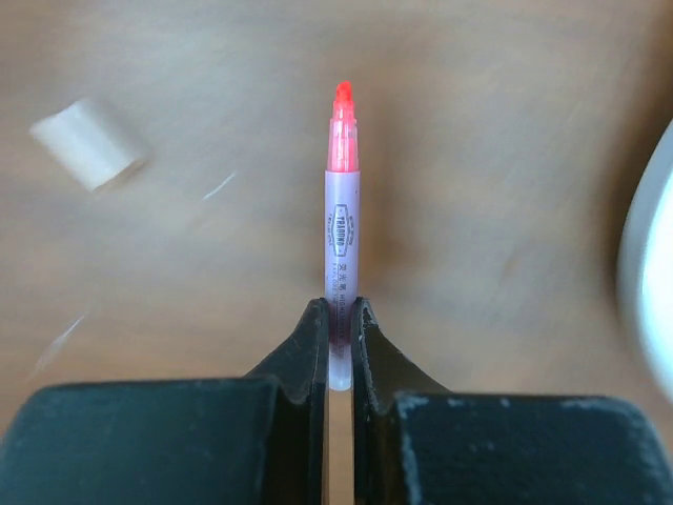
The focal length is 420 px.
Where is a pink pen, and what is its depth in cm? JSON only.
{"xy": [342, 176], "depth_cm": 12.6}
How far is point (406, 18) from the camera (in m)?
0.14
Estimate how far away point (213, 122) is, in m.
0.16
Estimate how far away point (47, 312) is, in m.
0.20
